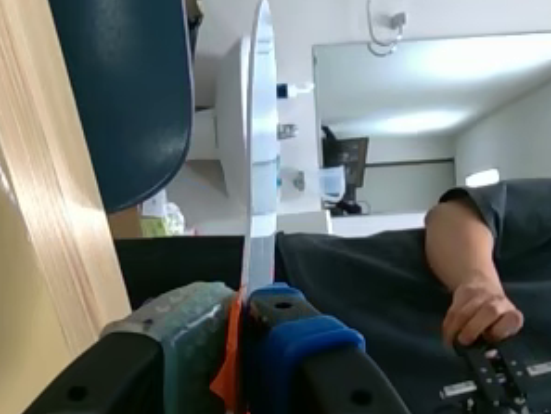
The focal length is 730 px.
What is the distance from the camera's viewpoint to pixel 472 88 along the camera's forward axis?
9.881ft

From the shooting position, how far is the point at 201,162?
8.377 ft

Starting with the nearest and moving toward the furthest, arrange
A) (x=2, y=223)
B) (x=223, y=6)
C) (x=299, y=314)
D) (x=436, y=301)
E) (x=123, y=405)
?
1. (x=123, y=405)
2. (x=299, y=314)
3. (x=2, y=223)
4. (x=436, y=301)
5. (x=223, y=6)

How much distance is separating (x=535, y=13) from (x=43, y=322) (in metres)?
2.820

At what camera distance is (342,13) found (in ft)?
9.146

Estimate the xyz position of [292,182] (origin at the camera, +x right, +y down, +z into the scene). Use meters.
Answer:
(0.065, -0.084, 2.756)

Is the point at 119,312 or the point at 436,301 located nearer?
the point at 119,312

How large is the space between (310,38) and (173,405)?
9.141 ft

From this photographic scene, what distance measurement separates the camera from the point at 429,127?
325.8 cm

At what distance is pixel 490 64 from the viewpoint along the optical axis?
9.329ft

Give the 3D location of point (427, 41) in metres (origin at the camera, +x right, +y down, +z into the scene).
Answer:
(0.565, -0.604, 2.744)

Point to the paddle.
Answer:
(258, 132)

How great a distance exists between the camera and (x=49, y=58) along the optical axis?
0.494 m

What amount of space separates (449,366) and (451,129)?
2432mm

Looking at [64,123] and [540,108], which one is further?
[540,108]

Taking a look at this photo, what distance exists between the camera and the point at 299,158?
2.761 m

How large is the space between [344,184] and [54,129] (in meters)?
2.402

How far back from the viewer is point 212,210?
8.363ft
